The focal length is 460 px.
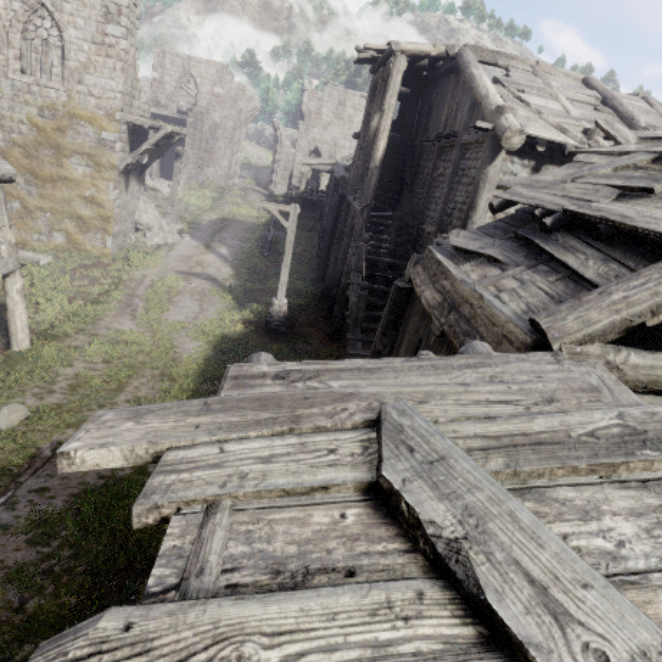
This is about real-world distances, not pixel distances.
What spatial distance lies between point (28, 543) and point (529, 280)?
8.34 metres

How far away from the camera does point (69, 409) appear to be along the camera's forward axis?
37.1 ft

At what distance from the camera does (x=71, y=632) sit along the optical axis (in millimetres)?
1708

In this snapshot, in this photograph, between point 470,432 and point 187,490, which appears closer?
point 187,490

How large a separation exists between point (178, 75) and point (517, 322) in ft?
149

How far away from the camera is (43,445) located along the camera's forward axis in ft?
33.0

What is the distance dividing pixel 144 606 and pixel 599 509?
6.30 ft

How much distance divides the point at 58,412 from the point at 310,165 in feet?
98.3

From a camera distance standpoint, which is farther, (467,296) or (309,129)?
(309,129)

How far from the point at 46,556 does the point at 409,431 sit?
24.4ft

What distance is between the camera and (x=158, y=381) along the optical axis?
13.0 meters

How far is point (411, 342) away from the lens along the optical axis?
25.5ft

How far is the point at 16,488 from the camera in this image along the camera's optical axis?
29.2ft

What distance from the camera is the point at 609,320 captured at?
3.74 meters

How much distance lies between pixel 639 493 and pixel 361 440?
4.65ft

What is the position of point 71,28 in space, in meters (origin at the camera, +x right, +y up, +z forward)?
(-10.41, 12.31, 18.79)

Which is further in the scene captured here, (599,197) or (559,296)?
(599,197)

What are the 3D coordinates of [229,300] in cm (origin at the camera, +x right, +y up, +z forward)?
(-409, 132, 1944)

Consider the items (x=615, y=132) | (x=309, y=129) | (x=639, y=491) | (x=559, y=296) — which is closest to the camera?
(x=639, y=491)

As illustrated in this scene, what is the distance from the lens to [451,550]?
1.82m

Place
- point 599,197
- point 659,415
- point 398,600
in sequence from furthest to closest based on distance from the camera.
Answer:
point 599,197, point 659,415, point 398,600

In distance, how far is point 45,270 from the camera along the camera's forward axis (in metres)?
18.3

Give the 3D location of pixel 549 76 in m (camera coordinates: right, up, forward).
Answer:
(7.42, 8.64, 14.21)
